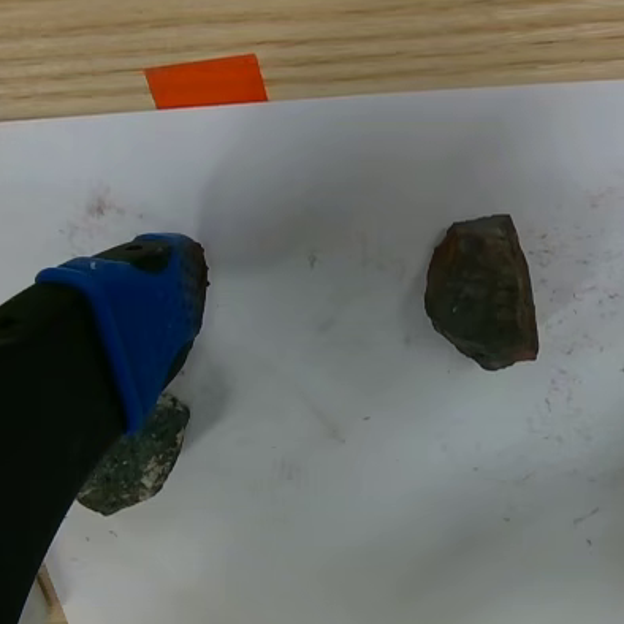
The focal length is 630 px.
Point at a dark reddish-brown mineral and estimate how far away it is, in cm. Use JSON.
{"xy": [479, 298], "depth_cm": 10.3}
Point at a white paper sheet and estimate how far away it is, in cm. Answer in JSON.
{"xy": [366, 482], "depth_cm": 14.3}
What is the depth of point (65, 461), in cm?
7.9
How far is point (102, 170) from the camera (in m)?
0.11
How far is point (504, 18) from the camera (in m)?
0.10
